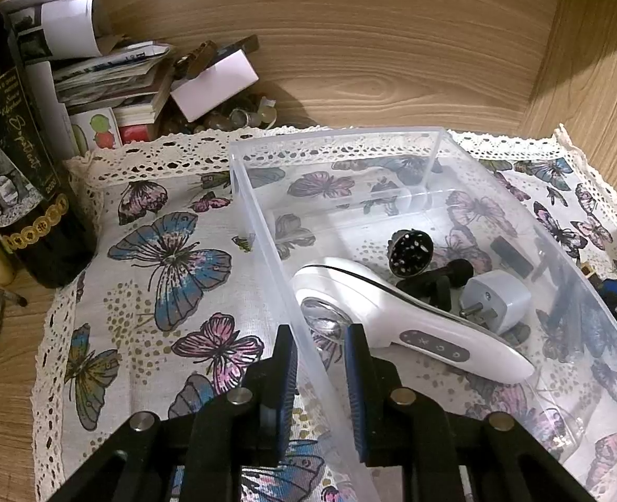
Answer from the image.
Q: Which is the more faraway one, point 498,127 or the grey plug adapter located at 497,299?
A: point 498,127
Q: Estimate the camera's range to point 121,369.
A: about 16 cm
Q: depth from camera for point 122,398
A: about 14 cm
